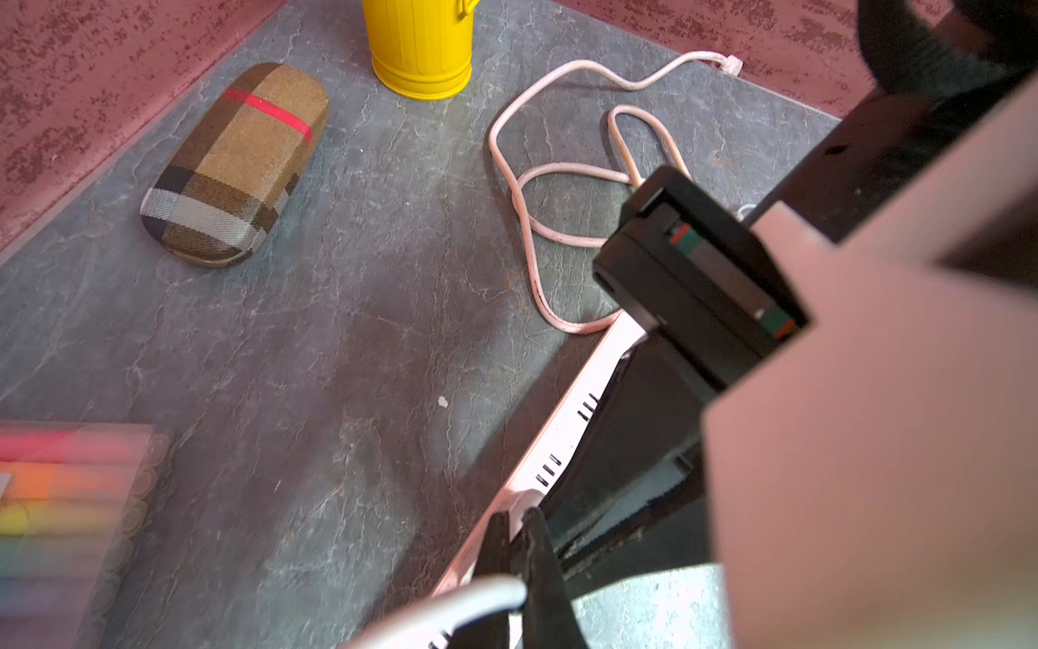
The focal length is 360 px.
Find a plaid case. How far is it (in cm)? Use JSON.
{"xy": [218, 197], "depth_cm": 22.7}
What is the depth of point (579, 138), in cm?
34.7
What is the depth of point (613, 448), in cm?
8.8
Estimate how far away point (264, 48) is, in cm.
32.7
